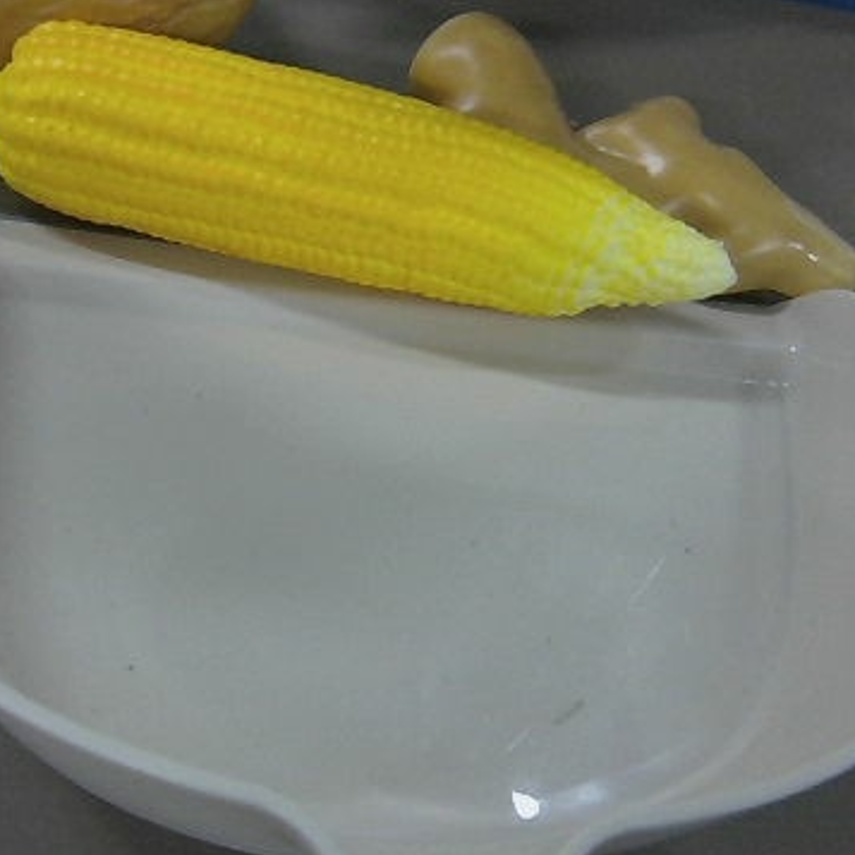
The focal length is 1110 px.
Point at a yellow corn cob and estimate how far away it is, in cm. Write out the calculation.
Position in the image: (219, 149)
Endpoints: (294, 267), (339, 79)
Size in the image = √((339 − 294)² + (267 − 79)²) = 193 px
Physical size ≈ 4.5 cm
Distance = focal length × physical size ÷ size in the image = 1110 × 4.5 ÷ 193 = 25.9 cm
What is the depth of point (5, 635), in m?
0.25
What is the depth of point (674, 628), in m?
0.26
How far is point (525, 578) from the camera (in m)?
0.26
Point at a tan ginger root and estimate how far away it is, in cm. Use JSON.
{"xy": [473, 65], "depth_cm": 28.7}
